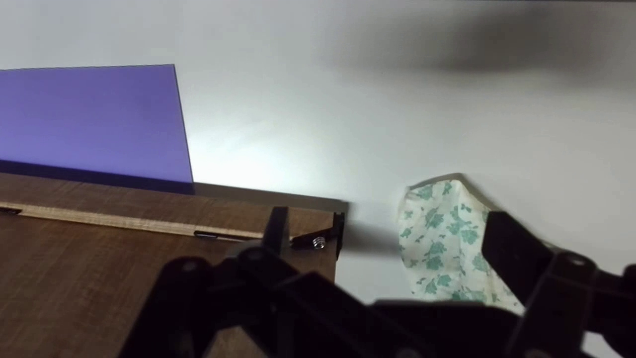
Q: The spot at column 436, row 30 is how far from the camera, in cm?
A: 29 cm.
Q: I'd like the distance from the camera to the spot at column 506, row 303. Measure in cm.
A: It's 33 cm away.
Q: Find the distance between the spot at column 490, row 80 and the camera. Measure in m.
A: Roughly 0.30 m from the viewpoint.
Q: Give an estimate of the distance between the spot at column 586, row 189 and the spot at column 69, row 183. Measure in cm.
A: Roughly 47 cm.
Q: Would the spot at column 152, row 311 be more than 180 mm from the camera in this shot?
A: No
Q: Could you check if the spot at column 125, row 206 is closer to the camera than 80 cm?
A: Yes
